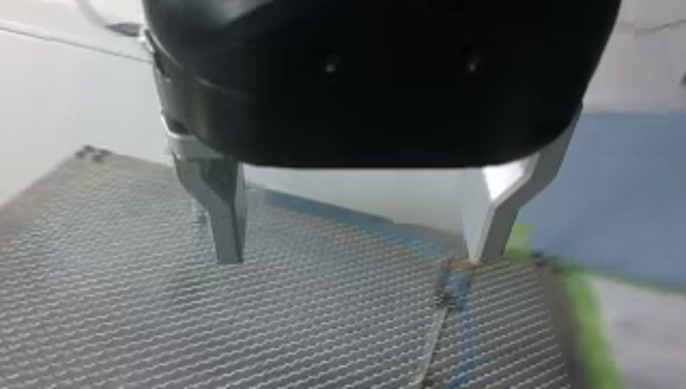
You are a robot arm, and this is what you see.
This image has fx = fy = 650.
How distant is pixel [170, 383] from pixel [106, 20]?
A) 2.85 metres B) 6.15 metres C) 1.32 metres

C

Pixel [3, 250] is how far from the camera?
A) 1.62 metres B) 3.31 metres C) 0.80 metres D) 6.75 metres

C

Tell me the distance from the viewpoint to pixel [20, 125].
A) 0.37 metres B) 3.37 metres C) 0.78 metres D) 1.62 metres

D

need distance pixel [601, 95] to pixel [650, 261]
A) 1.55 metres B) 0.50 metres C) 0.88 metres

B

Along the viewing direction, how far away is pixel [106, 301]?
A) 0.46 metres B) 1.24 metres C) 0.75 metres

C

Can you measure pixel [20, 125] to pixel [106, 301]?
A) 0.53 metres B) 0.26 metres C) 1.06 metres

C

